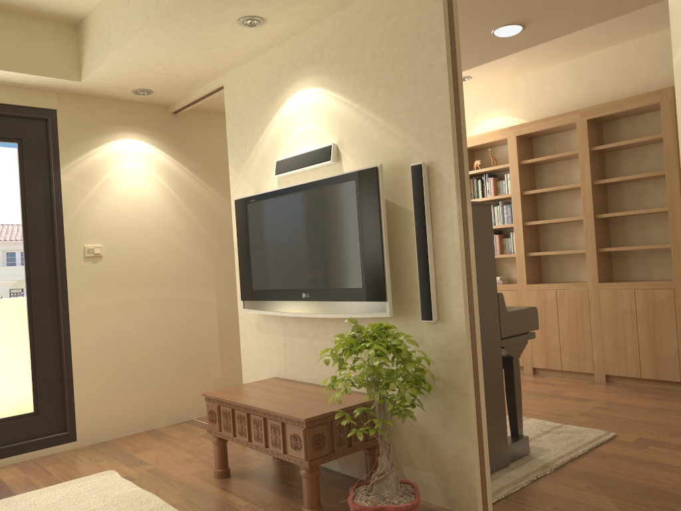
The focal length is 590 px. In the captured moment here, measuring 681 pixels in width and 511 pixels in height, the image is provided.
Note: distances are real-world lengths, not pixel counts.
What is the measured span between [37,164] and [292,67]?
2.05 metres

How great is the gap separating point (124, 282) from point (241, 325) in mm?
1097

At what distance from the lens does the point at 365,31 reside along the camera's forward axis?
3109 mm

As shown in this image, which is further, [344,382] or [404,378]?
[404,378]

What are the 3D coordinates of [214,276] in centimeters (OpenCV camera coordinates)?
(-109, 18, 509)

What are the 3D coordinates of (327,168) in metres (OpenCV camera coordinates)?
(-0.07, -0.50, 3.39)

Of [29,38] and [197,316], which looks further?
[197,316]

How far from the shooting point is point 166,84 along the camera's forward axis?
4.33m

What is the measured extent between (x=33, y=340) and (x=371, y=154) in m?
2.79

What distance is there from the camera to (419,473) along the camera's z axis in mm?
2952

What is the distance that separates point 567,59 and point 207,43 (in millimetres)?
3648

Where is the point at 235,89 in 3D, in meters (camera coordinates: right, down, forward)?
(-0.73, -1.15, 4.09)

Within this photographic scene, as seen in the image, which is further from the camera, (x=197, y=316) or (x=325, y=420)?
(x=197, y=316)

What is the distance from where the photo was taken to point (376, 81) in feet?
10.1

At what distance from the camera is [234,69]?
13.4 feet

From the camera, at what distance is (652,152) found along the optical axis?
16.8 feet

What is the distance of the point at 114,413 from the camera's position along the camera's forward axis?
4467 millimetres

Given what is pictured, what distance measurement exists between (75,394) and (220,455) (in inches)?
58.5

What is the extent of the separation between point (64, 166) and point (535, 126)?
13.5ft

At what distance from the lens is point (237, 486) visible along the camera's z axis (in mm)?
3314

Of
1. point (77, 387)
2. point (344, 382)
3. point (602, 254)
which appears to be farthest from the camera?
point (602, 254)

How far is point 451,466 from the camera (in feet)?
9.18

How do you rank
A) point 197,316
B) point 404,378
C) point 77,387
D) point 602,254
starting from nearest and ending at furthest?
point 404,378 → point 77,387 → point 197,316 → point 602,254
